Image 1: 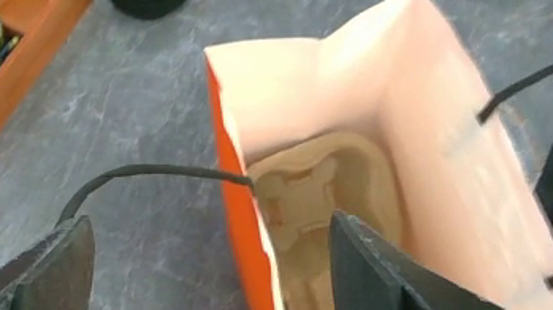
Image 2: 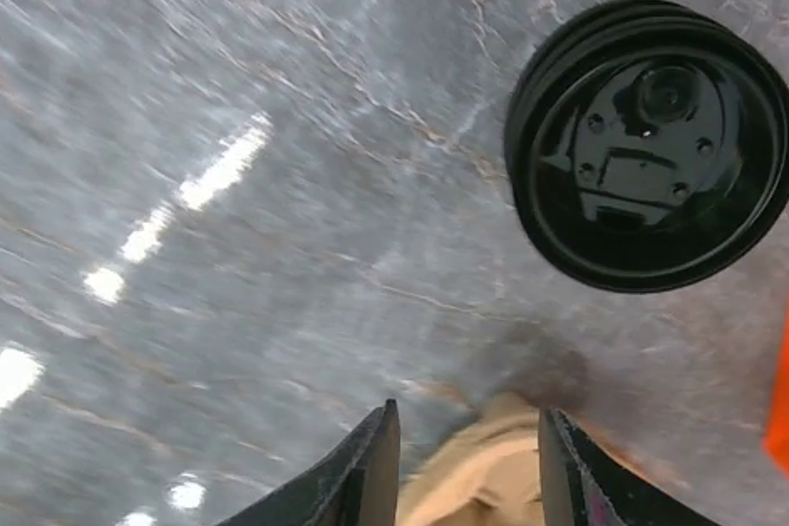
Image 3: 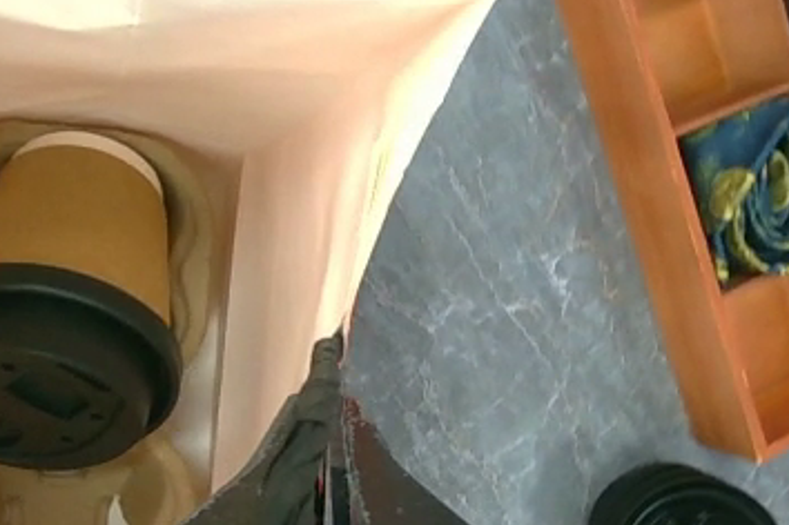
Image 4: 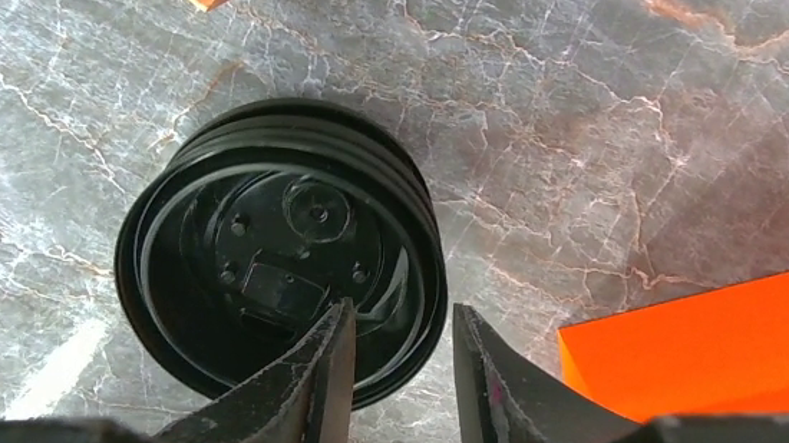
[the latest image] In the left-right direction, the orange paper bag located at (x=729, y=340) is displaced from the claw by 12.4 cm to the right.
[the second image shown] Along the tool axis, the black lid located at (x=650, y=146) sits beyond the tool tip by 10.8 cm.
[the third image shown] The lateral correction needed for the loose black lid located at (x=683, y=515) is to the right.
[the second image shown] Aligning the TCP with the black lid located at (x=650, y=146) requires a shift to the right.
